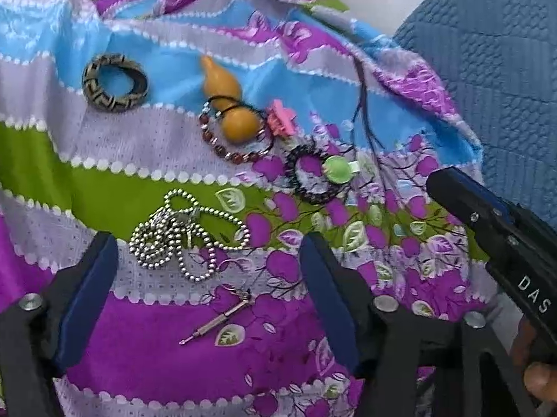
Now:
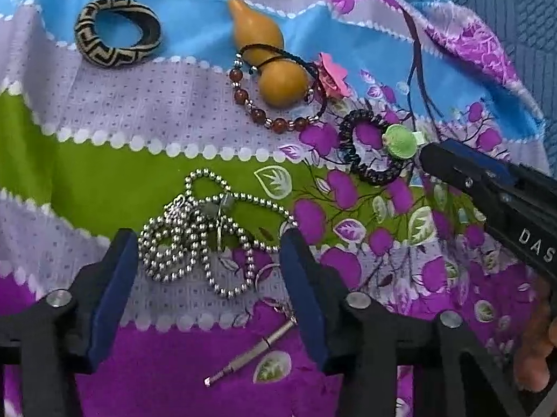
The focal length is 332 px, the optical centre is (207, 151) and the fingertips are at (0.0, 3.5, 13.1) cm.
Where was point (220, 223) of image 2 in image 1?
[190, 228]
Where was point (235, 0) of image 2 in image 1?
[206, 57]
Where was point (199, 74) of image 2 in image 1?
[177, 118]
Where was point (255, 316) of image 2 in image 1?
[216, 297]
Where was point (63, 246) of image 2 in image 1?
[80, 239]
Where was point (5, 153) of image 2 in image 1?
[34, 173]
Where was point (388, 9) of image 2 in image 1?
[339, 57]
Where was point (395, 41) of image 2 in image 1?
[343, 85]
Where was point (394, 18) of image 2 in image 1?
[344, 65]
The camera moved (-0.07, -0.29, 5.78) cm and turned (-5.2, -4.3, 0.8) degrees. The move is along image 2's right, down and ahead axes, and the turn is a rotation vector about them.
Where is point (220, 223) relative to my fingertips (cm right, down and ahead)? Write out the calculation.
In image 1: (190, 228)
Lens distortion: small
Corrected for the turn = (190, 228) rotated by (5.2, 4.3, -0.8) degrees = (216, 197)
Parallax in y = 197 - 223 = -26 px
Pixels from centre = 197 - 151 = 46 px
Depth = (focal length * move down - pixels from centre * move ahead) / parallax = (332 * (-0.29) - 46 * 5.78) / (-26) = (-96.28 - 265.88) / (-26) = -362.16 / (-26) = 13.9 cm
Right of the camera = (x - centre x) * depth / focal length = (220 - 207) * 13.9 / 332 = 0.5 cm
Down from the camera = (y - centre y) * depth / focal length = (223 - 151) * 13.9 / 332 = 3.0 cm
From the fingertips = (right, down, depth) - fingertips = (0.5, 3.0, 13.9) - (0.0, 3.5, 13.1) = (0.5, -0.5, 0.8) cm
Between the fingers? maybe
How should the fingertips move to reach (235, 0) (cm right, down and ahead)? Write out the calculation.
In image 1: (206, 57)
Lens distortion: too large to triangulate
Estimated depth ≈ 20.3 cm
Right of the camera ≈ 1.9 cm
Down from the camera ≈ -10.0 cm
From the fingertips = (right, down, depth) - fingertips = (1.9, -10.0, 20.3) - (0.0, 3.5, 13.1) = (1.9, -13.5, 7.2) cm
Between the fingers? no
